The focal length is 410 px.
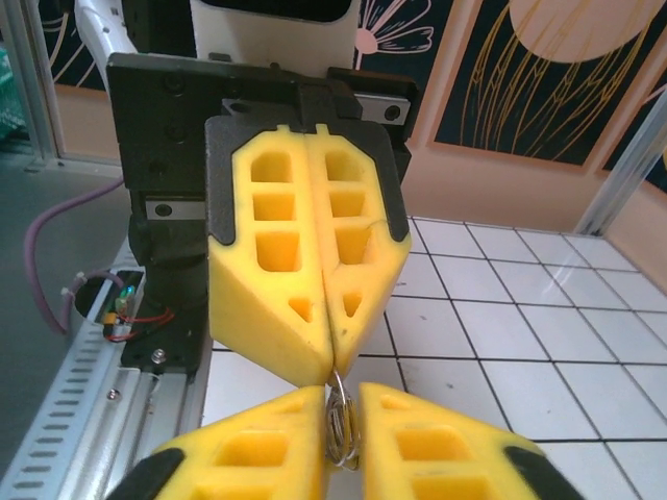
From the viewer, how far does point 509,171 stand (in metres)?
0.766

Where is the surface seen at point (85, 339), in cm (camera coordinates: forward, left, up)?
(39.7, 24.0, -8.2)

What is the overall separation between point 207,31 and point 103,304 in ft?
1.278

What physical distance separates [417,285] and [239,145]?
483mm

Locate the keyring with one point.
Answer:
[341, 422]

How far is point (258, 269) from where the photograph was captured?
92 millimetres

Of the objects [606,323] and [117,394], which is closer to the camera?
[117,394]

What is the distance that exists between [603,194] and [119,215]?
2.860 feet

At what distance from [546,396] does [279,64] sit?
459 mm

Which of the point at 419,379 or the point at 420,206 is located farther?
the point at 420,206

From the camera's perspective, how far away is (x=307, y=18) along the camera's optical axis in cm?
12.9

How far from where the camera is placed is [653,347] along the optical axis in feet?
1.821

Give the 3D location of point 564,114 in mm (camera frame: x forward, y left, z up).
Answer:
(713, -404, 245)

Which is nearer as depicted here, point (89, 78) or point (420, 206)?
point (89, 78)

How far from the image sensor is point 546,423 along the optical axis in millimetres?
423

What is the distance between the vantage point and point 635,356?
532mm

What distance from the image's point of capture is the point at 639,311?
0.617m

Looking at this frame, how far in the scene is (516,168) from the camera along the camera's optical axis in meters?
0.765
